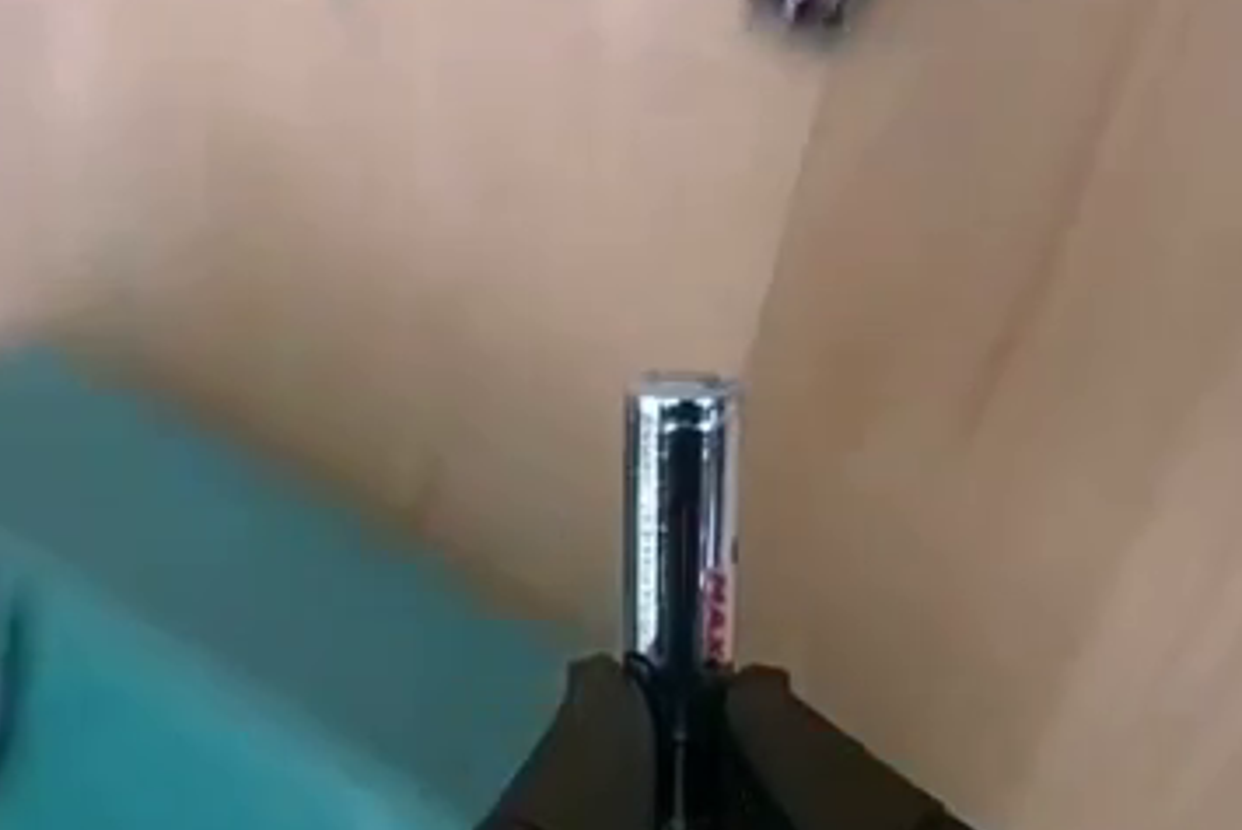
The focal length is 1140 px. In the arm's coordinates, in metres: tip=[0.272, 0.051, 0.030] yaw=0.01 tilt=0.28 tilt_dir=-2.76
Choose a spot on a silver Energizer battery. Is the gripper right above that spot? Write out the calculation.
Silver Energizer battery: at (680, 418)
Spot straight below the gripper: (756, 551)
Offset right in the picture ~ -0.003 m
Offset up in the picture ~ 0.032 m
Picture right, in the arm's axes = (cos(yaw), sin(yaw)) = (cos(0.01), sin(0.01)) = (1.000, 0.010)
Picture up, in the arm's axes = (-sin(yaw), cos(yaw)) = (-0.010, 1.000)
Move = offset right * picture right + offset up * picture up = -0.003 * (1.000, 0.010) + 0.032 * (-0.010, 1.000) = (-0.003, 0.032) m
New position = tip + move = (0.272, 0.051) + (-0.003, 0.032) = (0.269, 0.083) m
Length of the move = sqrt((-0.003)**2 + 0.032**2) = 0.032 m
Lined up (within 0.02 m)? 0.032 >= 0.02, so no
